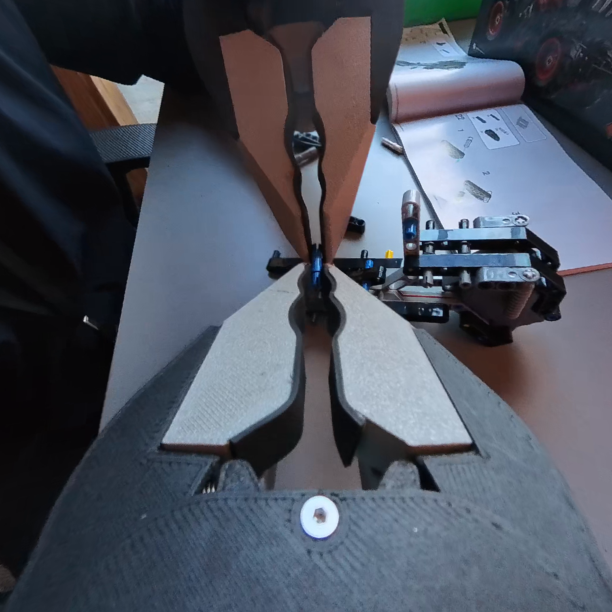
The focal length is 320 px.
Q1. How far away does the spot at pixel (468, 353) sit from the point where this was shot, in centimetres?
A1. About 18.2 cm.

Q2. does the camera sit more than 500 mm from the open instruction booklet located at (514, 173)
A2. no

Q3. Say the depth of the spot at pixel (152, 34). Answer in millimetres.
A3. About 309 mm.

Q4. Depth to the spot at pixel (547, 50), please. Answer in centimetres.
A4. 26.1 cm.

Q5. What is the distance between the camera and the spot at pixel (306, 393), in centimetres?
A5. Somewhere near 18.1 cm.

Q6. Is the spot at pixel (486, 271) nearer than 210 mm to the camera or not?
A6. yes

